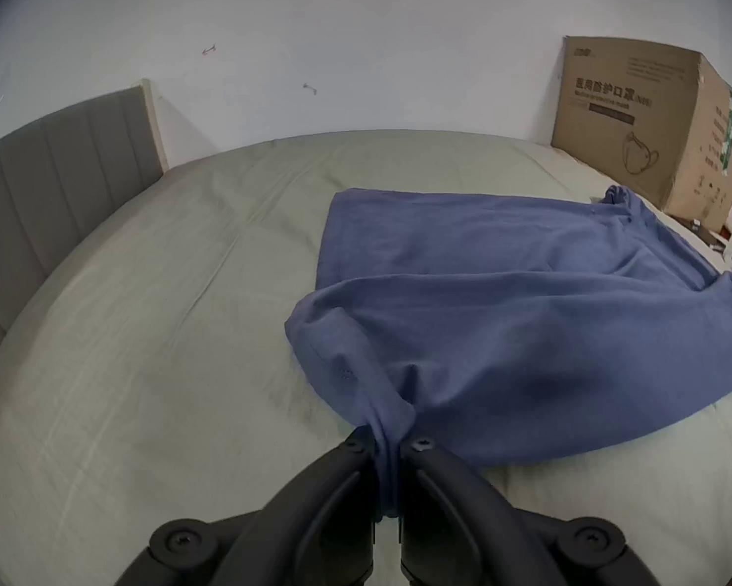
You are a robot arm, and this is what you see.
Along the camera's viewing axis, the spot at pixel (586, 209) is 322 millimetres out.
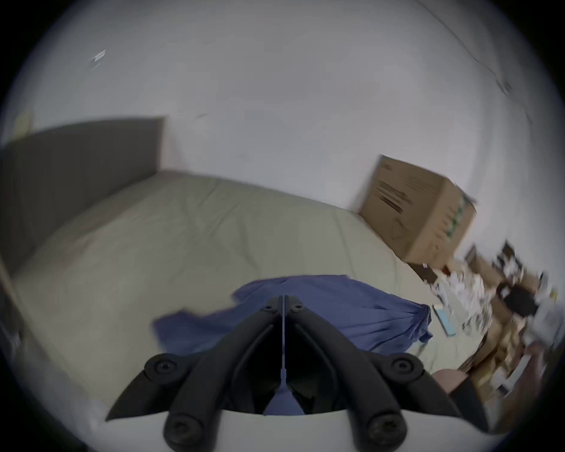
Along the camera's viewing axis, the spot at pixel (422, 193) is 750 millimetres out.
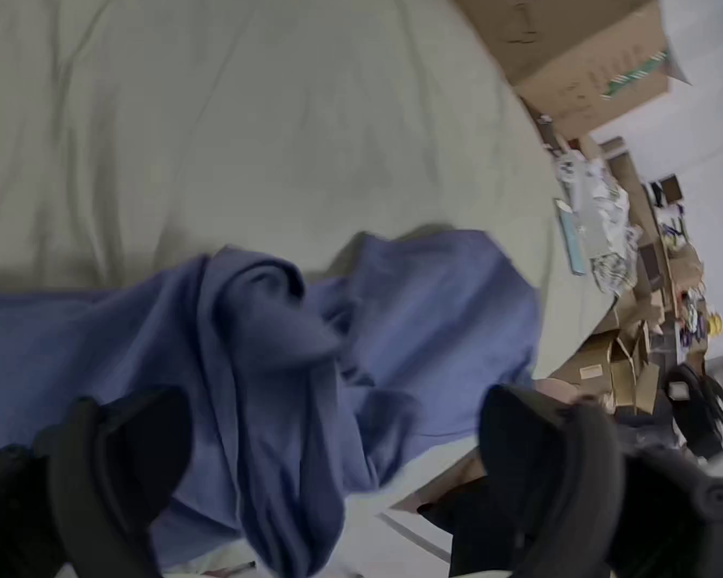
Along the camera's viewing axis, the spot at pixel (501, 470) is 76 millimetres out.
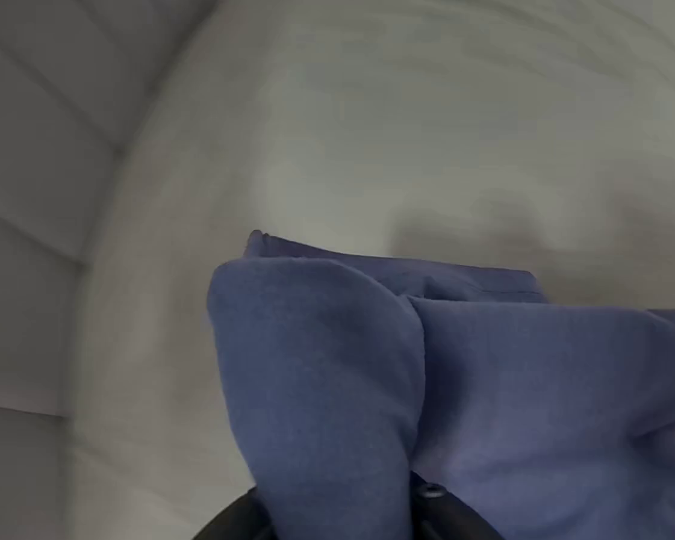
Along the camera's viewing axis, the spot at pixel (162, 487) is 202 millimetres out.
